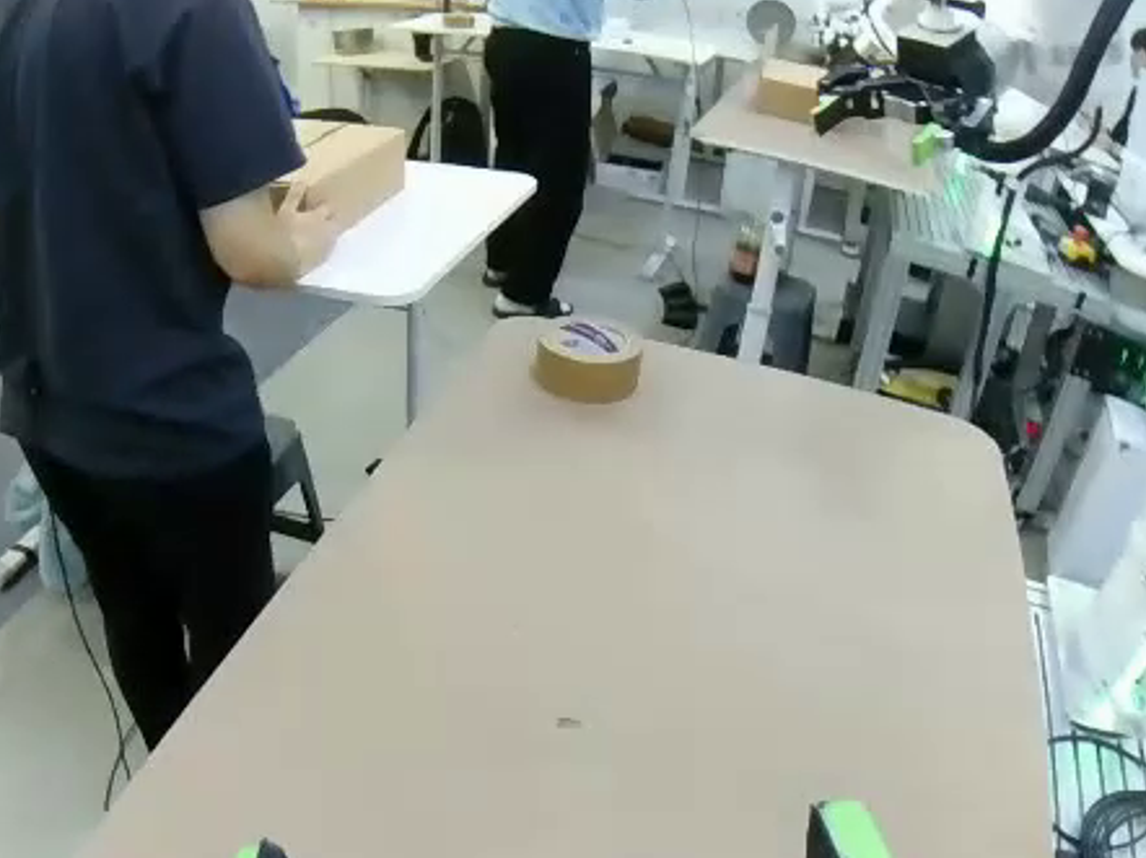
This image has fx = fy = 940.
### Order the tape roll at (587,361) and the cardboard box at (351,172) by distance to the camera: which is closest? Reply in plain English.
In the depth comparison of the tape roll at (587,361) and the cardboard box at (351,172), the closer one is the tape roll.

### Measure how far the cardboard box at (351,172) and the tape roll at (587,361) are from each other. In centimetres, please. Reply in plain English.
In the real scene, the cardboard box at (351,172) and the tape roll at (587,361) are separated by 59.0 centimetres, point to point.

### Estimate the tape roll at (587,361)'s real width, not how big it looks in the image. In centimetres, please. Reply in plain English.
The breadth of the tape roll at (587,361) is about 10.6 centimetres.

